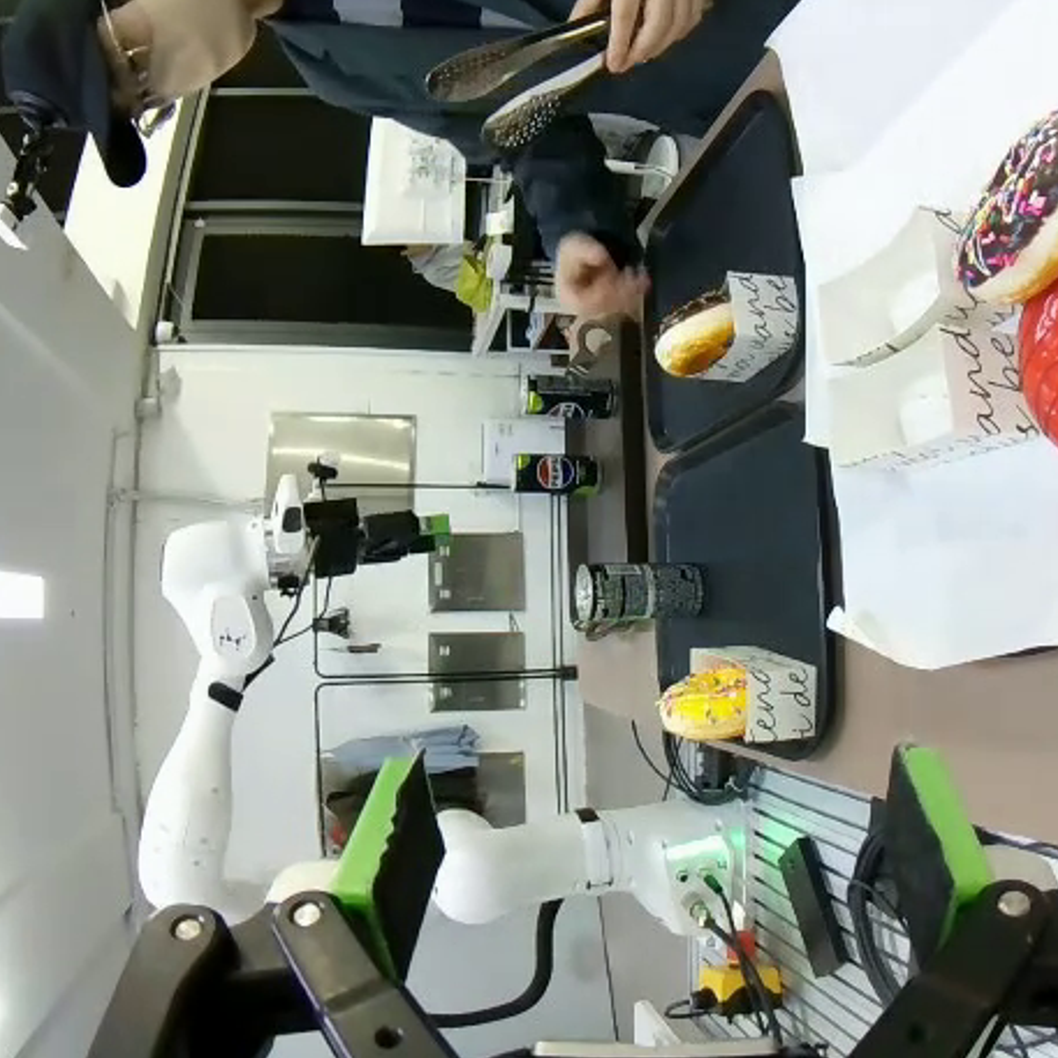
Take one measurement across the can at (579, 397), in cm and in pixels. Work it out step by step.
Actual span ≈ 11.9 cm
Edge pixels: (522, 397), (616, 397)
Span in the image = 616 − 522 = 94 px
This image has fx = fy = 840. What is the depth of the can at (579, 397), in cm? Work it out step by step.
Distance from the camera = focal length × actual span / span in the image = 840 × 11.9 / 94 = 106.3 cm
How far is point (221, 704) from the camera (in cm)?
84.0
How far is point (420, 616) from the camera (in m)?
3.497
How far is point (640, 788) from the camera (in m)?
2.931
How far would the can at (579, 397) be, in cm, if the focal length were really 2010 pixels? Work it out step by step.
Distance from the camera = focal length × actual span / span in the image = 2010 × 11.9 / 94 = 254.5 cm
